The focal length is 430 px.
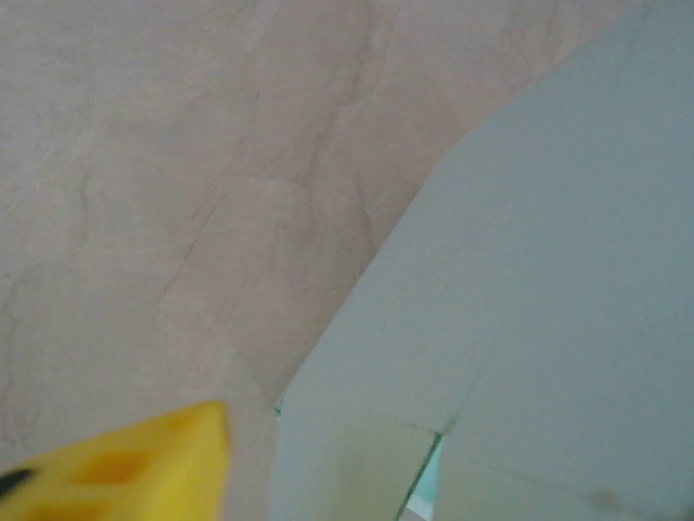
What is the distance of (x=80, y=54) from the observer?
0.23 meters

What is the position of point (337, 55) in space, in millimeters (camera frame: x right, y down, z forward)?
(-2, -132, 272)

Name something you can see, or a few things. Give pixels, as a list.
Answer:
- card (521, 304)

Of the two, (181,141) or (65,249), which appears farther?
(181,141)

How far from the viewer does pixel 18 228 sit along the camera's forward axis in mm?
193

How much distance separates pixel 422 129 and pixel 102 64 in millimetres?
187

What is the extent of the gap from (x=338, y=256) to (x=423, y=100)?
0.13 m

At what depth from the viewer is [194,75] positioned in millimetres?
241

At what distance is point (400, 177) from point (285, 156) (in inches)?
2.70

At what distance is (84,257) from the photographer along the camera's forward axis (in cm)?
19.6

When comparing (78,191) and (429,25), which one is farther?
(429,25)

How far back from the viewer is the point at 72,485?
0.06m

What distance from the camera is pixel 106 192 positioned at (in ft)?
0.68

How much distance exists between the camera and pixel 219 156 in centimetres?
22.9

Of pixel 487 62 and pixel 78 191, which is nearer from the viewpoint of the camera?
pixel 78 191

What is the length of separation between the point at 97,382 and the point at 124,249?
0.06 meters

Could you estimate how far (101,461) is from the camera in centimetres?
7.1

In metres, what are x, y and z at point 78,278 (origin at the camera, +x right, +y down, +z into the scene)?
(-0.119, 0.007, 0.192)
